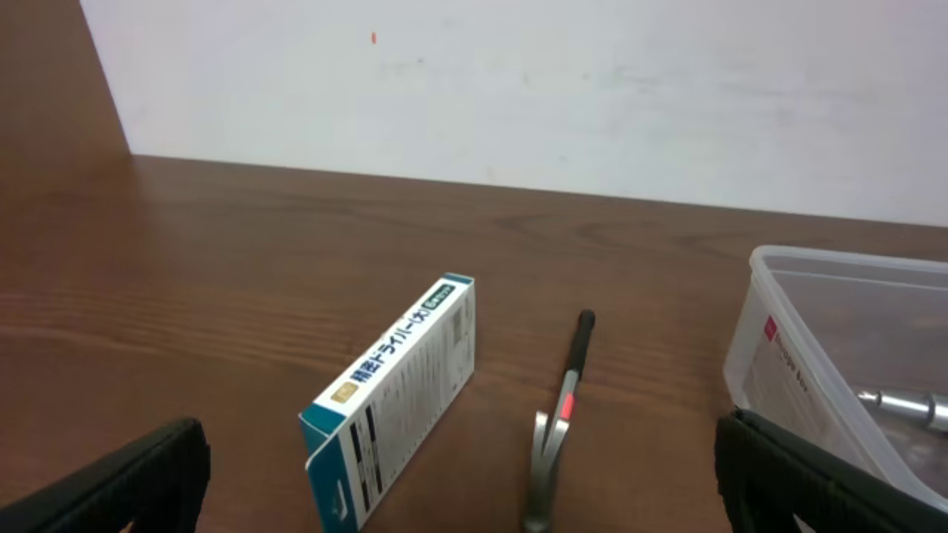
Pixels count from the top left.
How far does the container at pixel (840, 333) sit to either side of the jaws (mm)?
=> Right 242 mm
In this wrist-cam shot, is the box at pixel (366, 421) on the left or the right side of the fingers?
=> Left
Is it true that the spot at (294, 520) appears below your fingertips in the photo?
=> Yes
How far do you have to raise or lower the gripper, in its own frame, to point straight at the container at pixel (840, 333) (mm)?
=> Down 107 mm
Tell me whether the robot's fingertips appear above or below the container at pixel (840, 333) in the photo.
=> Below
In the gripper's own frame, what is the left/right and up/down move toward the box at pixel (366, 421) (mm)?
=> Left 50 mm, then down 90 mm
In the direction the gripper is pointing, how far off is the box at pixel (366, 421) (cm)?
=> 9.7 cm
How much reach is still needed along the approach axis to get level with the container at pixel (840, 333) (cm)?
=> 19.4 cm
